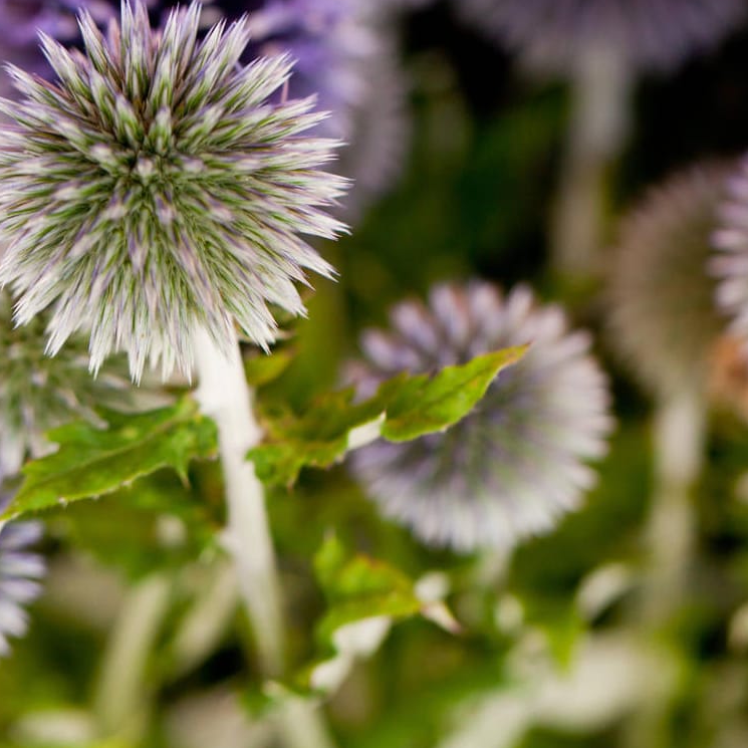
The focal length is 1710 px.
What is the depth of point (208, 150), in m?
0.15
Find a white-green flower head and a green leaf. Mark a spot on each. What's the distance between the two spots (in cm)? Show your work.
White-green flower head: at (156, 190), depth ≈ 15.2 cm
Green leaf: at (108, 459), depth ≈ 16.1 cm
Gap in the image plane ≈ 2.6 cm
Depth gap = 16.1 - 15.2 = 0.9 cm
Distance = √(gap in the image plane² + depth gap²) = √(2.6² + 0.9²) = 2.8 cm
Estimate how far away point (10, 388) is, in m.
0.17
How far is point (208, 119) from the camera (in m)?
0.15
